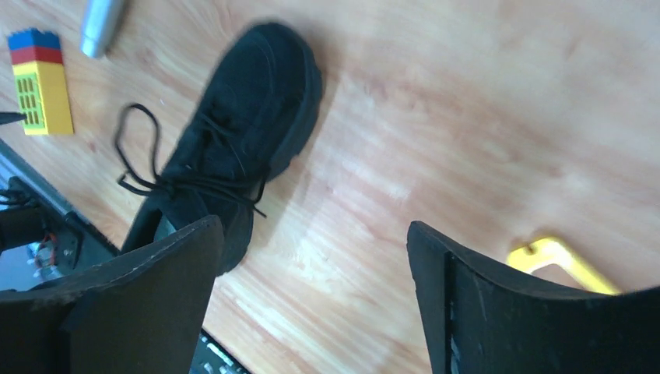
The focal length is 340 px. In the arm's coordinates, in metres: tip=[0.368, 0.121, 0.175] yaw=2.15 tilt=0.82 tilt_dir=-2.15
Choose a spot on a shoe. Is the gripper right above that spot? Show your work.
Shoe: at (248, 130)
Going straight down, the gripper lands at: (393, 181)
Error right in the image ≈ -0.101 m
Error up in the image ≈ 0.045 m
Image right, in the arm's axes = (cos(yaw), sin(yaw)) = (cos(2.15), sin(2.15)) = (-0.547, 0.837)
Image up, in the arm's axes = (-sin(yaw), cos(yaw)) = (-0.837, -0.547)
Move = error right × image right + error up × image up = -0.101 × (-0.547, 0.837) + 0.045 × (-0.837, -0.547) = (0.018, -0.109) m
Goal = tip + move = (0.368, 0.121) + (0.018, -0.109) = (0.386, 0.012) m
Distance to move = √(0.018² + (-0.109)²) = 0.110 m
Lined up (within 0.02 m)? 0.110 ≥ 0.02, so no
